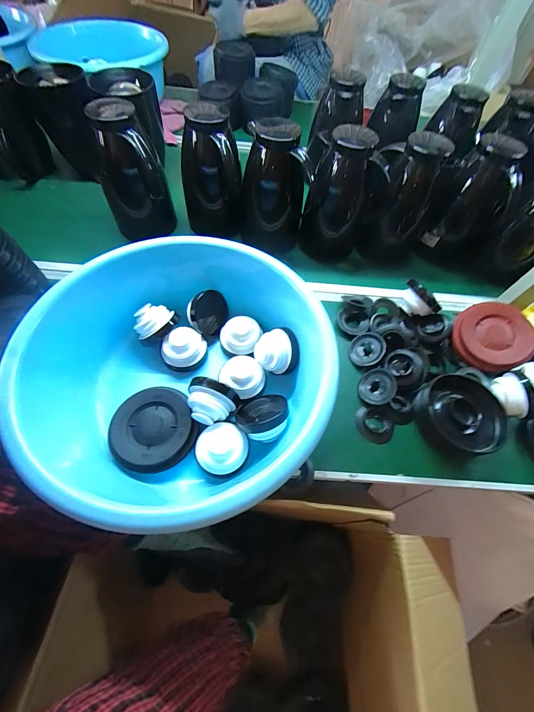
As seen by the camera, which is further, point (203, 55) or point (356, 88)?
point (203, 55)

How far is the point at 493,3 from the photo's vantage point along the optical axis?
27.91 inches

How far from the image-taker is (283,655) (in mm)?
587

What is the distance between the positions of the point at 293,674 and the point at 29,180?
44.54 inches

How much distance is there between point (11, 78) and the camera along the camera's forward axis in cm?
45.6

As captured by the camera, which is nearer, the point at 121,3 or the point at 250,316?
the point at 250,316

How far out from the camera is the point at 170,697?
28.8 cm

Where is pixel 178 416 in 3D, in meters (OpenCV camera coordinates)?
(-0.129, 0.089, 0.415)

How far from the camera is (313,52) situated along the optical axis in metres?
0.728

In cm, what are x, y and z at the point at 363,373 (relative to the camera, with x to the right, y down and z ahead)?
(16.9, 3.1, 49.6)

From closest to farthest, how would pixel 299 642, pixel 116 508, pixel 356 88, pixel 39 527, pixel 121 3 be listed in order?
pixel 116 508 → pixel 39 527 → pixel 356 88 → pixel 299 642 → pixel 121 3

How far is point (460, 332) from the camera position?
1.640 feet

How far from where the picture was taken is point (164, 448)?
39.1 cm

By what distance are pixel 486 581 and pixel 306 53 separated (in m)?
1.352

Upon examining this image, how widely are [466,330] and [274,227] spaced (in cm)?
43.6

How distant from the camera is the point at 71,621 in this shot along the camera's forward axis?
0.358 metres

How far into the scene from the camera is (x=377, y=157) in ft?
1.555

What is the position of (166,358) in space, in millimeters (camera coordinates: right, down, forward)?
(-161, 4, 458)

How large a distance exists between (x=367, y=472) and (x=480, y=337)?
12.02 inches

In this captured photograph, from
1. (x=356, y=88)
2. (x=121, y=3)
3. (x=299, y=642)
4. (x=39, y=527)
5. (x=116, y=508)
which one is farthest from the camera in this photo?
(x=121, y=3)

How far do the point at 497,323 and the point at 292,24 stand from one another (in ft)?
2.531

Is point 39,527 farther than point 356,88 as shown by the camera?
No

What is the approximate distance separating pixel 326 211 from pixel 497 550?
2.889ft
